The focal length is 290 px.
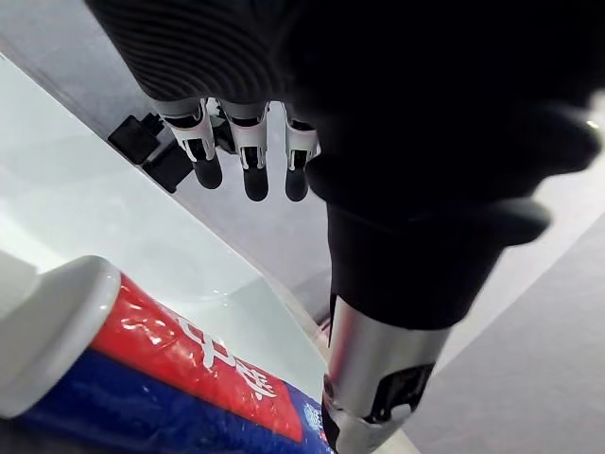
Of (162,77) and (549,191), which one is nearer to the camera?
(162,77)

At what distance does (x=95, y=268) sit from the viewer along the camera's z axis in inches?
2.51

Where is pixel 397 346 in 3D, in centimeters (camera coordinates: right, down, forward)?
(2.0, 2.6, 6.7)

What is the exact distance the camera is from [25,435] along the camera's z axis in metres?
0.046

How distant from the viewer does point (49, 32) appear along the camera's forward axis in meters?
0.318

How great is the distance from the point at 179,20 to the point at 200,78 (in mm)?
20

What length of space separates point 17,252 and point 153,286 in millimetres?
135

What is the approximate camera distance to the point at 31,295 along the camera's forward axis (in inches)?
2.37

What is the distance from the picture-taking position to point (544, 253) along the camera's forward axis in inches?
40.91

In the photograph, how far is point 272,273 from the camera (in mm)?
646

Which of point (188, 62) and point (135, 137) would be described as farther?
point (135, 137)

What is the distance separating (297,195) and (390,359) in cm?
13.5

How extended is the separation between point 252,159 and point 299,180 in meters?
0.031

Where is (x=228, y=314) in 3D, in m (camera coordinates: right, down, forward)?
(-0.118, 0.114, 0.408)

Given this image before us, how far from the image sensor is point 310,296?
2.372 feet

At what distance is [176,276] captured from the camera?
0.381 meters

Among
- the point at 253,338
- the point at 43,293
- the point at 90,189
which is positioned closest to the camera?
the point at 43,293

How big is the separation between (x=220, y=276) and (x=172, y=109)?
0.333 meters

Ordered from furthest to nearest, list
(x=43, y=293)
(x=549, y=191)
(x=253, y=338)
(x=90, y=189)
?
(x=549, y=191) → (x=253, y=338) → (x=90, y=189) → (x=43, y=293)

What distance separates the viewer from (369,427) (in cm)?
8.4

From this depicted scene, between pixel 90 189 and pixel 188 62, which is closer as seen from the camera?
pixel 188 62

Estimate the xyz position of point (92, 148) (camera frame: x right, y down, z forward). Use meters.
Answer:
(-0.226, -0.088, 0.294)

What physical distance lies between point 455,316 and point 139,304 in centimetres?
7.4
